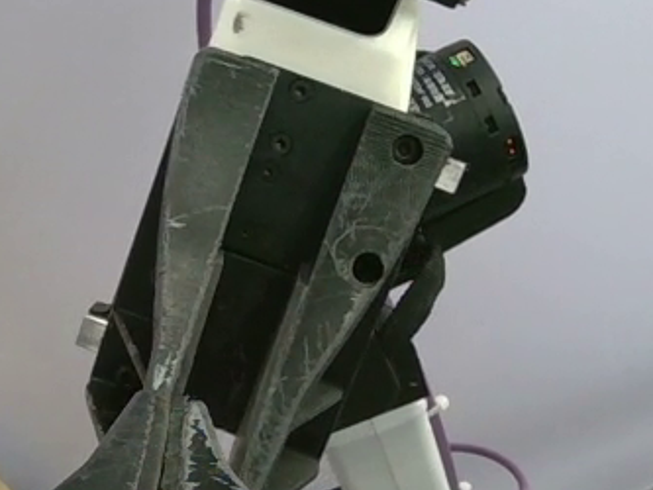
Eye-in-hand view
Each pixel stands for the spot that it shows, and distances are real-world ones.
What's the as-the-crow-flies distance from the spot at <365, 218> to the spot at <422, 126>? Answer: Approximately 2.8 centimeters
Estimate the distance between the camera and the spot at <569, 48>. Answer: Approximately 74.1 centimeters
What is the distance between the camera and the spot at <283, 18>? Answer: Approximately 23.9 centimeters
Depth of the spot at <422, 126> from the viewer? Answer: Approximately 22.2 centimeters
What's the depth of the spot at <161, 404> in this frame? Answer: Approximately 13.4 centimeters
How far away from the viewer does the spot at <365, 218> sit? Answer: Approximately 21.9 centimeters
